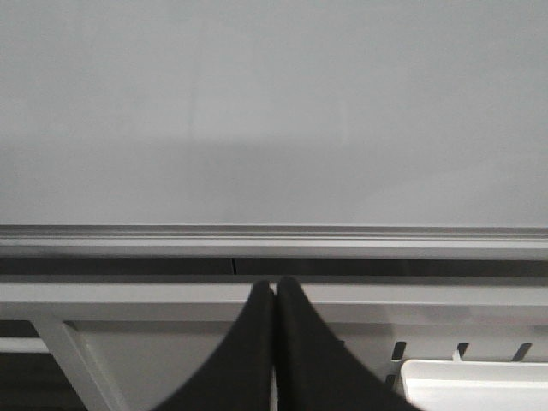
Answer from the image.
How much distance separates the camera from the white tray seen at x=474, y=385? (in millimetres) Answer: Approximately 279 mm
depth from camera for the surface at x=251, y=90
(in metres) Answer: Approximately 0.215 m
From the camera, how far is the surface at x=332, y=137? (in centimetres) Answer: Approximately 23.0 cm
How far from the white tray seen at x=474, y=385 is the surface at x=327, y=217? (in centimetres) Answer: Approximately 15.2 cm
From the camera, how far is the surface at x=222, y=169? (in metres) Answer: Approximately 0.237 m
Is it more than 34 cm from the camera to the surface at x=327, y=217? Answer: No
